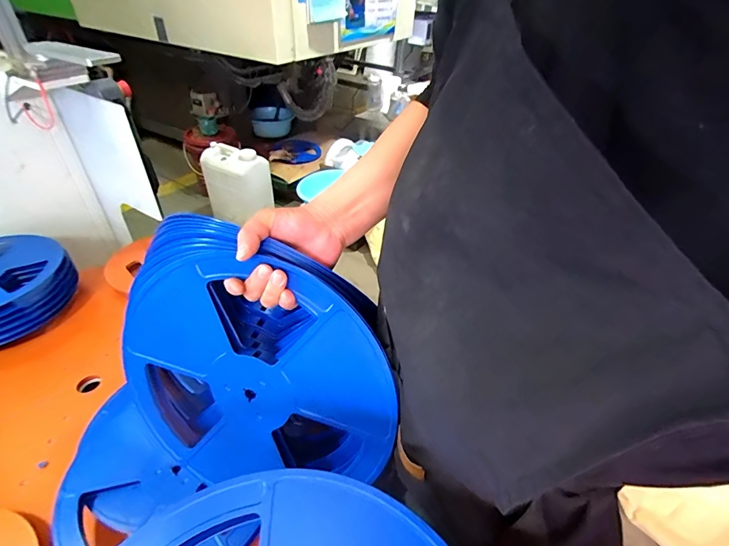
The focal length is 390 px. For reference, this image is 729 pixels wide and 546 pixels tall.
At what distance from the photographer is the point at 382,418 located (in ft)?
1.326

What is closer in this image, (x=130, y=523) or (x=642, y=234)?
(x=642, y=234)

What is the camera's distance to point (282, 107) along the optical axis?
97.43 inches

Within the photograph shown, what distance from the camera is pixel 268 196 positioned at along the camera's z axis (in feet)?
6.726

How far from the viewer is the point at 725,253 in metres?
0.138

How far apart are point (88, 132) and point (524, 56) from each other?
132.1cm

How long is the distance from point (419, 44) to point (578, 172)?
2.611 m

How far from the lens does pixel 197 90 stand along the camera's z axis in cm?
207.9

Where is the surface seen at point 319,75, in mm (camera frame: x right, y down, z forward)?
(-251, -1104, 2178)

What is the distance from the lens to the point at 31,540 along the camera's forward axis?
1.827 ft

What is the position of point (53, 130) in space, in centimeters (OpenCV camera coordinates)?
(-81.5, -37.4, 102.2)

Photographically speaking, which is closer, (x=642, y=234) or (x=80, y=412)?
(x=642, y=234)

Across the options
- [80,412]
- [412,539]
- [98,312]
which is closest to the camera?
[412,539]

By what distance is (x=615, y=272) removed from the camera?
14.8cm

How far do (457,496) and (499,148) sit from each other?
0.955ft

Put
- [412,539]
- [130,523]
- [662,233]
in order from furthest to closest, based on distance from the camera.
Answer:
[130,523] → [412,539] → [662,233]

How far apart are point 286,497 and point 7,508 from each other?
60.3 cm

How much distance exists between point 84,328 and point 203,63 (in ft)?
5.524

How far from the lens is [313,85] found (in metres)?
2.189

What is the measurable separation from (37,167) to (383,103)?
168.8 cm

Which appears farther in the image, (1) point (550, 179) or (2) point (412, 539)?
(2) point (412, 539)

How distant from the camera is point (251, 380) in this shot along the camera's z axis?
42.9 cm

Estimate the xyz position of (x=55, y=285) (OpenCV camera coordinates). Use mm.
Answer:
(-708, 29, 891)
